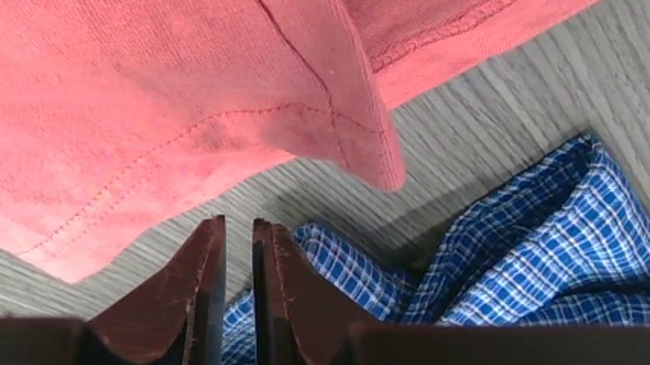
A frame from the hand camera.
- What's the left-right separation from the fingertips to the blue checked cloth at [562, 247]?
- right by 9.8 centimetres
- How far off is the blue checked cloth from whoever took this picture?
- roughly 18.2 centimetres
